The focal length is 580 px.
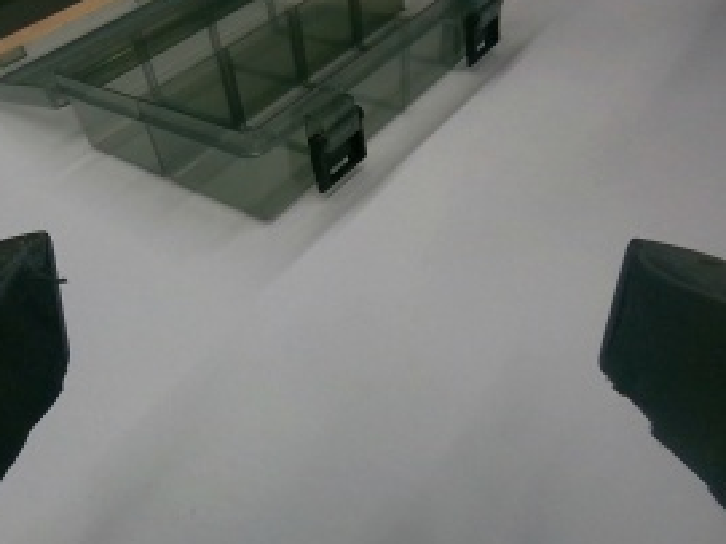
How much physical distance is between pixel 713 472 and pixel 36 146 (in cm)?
32.3

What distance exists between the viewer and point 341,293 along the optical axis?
0.652ft

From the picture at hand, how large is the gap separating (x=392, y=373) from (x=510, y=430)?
0.04m

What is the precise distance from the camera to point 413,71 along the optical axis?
10.82 inches

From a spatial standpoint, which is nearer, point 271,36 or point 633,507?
point 633,507

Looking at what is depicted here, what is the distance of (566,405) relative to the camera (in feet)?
0.53

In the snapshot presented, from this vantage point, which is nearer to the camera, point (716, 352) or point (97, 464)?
point (716, 352)

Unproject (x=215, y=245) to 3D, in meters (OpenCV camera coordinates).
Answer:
(-0.058, -0.011, 0.223)

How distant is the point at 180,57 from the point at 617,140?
0.727 feet

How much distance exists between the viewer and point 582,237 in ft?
0.69

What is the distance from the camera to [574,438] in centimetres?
15.5

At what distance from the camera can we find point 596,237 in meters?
0.21

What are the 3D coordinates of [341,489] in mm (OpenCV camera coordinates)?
(-6, 55, 148)

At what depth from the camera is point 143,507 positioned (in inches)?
5.75

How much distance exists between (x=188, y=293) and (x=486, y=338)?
0.10m

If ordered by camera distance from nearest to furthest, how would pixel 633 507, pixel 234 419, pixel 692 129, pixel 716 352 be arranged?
pixel 716 352 < pixel 633 507 < pixel 234 419 < pixel 692 129

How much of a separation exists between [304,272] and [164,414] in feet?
0.23

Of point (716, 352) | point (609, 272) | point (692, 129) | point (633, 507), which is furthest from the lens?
point (692, 129)

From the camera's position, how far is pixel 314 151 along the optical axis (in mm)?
224

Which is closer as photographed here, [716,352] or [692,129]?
[716,352]

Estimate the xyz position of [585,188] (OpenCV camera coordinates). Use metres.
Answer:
(0.083, -0.031, 0.231)

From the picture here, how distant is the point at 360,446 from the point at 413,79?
18.4 cm

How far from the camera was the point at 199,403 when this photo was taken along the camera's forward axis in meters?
0.17
